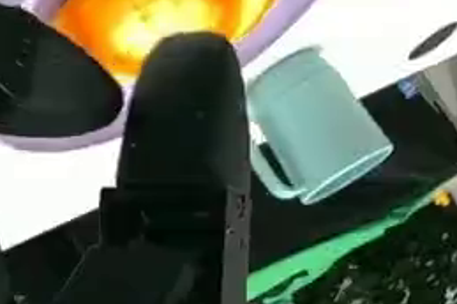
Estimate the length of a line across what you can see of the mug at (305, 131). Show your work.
Physical span ≈ 10.9 cm
Edges: (265, 70), (343, 188)
Span in the image = √((343 - 265)² + (188 - 70)²) = 141 px
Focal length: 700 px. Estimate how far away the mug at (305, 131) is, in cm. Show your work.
Depth = focal length × physical span / span in the image = 700 × 10.9 / 141 = 54.1 cm
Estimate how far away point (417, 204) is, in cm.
111.4
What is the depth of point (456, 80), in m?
2.01
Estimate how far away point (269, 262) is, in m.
0.98
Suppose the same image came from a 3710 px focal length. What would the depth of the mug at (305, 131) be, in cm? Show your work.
Depth = focal length × physical span / span in the image = 3710 × 10.9 / 141 = 286.8 cm
